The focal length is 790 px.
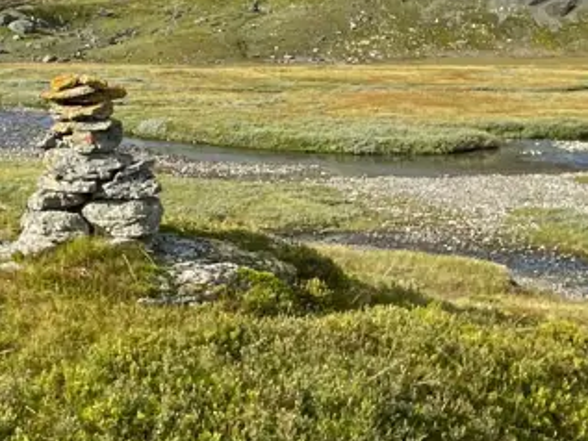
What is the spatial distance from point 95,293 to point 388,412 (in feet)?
22.4

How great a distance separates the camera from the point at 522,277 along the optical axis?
38.0m

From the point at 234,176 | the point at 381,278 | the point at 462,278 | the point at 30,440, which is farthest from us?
the point at 234,176

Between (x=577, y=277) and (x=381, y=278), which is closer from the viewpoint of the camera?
(x=381, y=278)

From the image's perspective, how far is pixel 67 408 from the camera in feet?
35.8

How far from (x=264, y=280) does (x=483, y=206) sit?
35.2m

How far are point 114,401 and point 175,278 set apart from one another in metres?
6.10

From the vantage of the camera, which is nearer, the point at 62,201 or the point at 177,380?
the point at 177,380

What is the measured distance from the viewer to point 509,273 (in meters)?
36.7

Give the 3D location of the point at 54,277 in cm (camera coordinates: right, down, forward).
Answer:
(-507, 116, 1644)

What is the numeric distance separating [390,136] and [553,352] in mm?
60962

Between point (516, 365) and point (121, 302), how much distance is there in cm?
711

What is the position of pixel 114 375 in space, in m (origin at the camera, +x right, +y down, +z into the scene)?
(-2.70, 2.23, 11.86)

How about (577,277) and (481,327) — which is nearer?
(481,327)

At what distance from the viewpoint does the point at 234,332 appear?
45.4ft

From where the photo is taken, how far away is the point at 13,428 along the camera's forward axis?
34.1 ft

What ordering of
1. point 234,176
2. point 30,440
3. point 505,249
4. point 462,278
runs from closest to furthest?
point 30,440 < point 462,278 < point 505,249 < point 234,176

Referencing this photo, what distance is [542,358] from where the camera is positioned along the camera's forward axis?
14.8 metres

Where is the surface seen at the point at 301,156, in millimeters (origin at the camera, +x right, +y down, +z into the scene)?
(309, -5913, 71590)

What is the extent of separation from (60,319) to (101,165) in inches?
222

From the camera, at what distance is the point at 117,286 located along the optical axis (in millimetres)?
16133

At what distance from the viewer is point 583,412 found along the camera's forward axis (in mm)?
13318

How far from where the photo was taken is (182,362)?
12.4 metres
